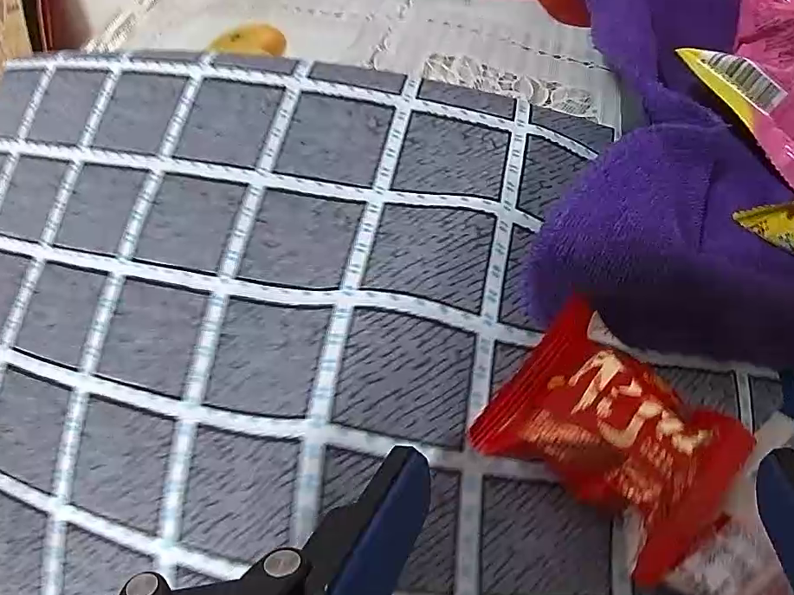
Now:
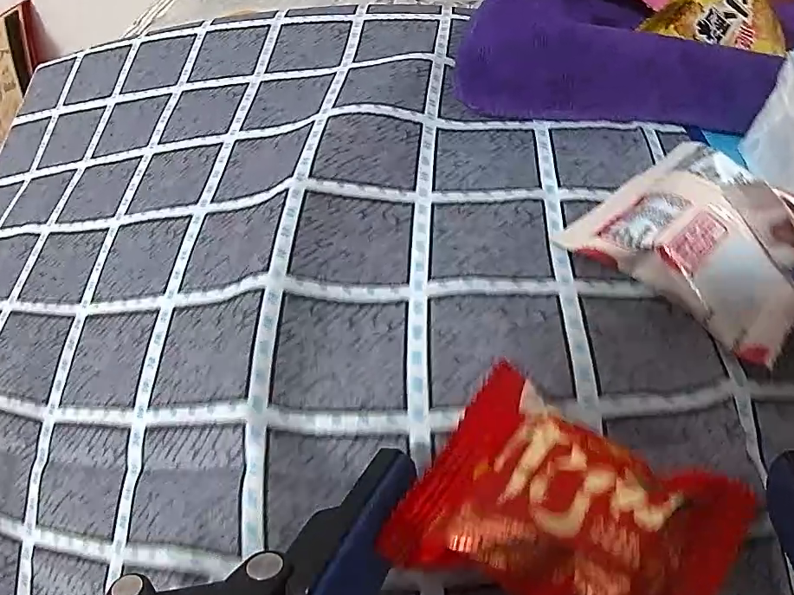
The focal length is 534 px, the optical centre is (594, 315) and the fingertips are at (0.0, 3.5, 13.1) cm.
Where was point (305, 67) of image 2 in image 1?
[326, 176]
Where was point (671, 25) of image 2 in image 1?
out of view
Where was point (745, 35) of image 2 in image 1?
out of view
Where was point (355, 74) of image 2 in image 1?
[393, 217]
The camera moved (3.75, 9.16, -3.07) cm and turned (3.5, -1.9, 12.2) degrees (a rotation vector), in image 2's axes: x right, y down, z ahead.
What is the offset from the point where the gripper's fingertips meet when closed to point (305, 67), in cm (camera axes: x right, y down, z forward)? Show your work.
Same point in image 1: (326, 176)
Lens distortion: too large to triangulate
Depth by eye ≈ 19.0 cm
Right of the camera ≈ -12.6 cm
Down from the camera ≈ -10.9 cm
From the fingertips = (right, down, depth) − fingertips = (-12.6, -10.9, 19.0) − (0.0, 3.5, 13.1) = (-12.6, -14.4, 5.9) cm
Between the fingers? no
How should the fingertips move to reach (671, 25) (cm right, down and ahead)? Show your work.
Same point in image 1: out of view, so can't triangulate
Depth by eye ≈ 21.6 cm
Right of the camera ≈ 3.5 cm
Down from the camera ≈ -13.2 cm
From the fingertips = (right, down, depth) − fingertips = (3.5, -13.2, 21.6) − (0.0, 3.5, 13.1) = (3.5, -16.7, 8.5) cm
Between the fingers? no
